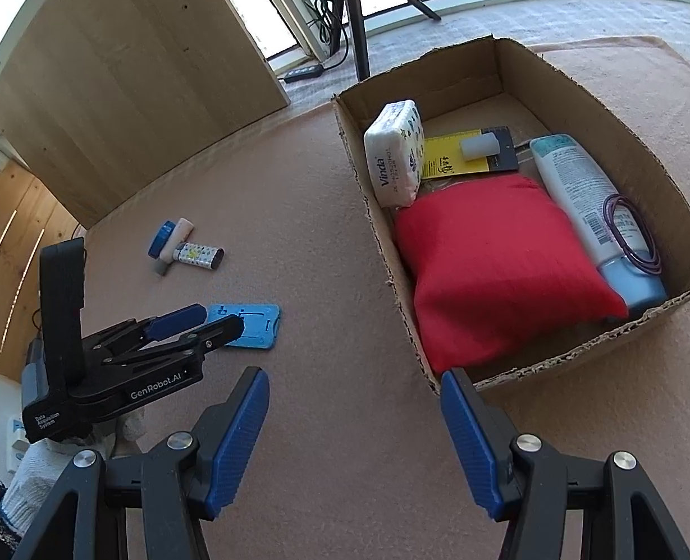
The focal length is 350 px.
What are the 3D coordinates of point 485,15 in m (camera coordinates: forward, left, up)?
(0.376, -0.208, 0.398)

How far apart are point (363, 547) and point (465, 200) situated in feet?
0.727

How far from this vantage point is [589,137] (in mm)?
185

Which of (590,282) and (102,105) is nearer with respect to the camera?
(590,282)

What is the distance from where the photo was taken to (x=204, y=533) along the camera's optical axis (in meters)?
0.208

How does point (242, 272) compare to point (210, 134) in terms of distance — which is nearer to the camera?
point (242, 272)

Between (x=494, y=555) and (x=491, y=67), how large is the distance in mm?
378

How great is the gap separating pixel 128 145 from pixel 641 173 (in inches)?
25.95

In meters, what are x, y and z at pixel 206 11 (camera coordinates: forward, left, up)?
(0.321, 0.181, 0.347)

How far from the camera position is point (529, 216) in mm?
168

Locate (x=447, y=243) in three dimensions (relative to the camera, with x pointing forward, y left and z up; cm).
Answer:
(17.1, -5.2, 1.9)

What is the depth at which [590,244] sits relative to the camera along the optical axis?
15.9 centimetres

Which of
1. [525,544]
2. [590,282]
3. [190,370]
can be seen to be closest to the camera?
[525,544]

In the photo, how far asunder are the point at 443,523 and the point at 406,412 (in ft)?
0.242

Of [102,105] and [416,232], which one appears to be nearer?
[416,232]

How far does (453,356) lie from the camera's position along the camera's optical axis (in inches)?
5.76

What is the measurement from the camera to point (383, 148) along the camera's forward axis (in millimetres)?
197

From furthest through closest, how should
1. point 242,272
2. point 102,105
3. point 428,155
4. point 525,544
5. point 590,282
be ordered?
point 102,105, point 242,272, point 428,155, point 590,282, point 525,544

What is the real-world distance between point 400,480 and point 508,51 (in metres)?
0.343

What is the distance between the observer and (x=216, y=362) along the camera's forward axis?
28.0 centimetres

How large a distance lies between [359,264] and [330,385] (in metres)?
0.092

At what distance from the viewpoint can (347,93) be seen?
271 mm

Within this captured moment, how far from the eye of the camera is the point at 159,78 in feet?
1.276
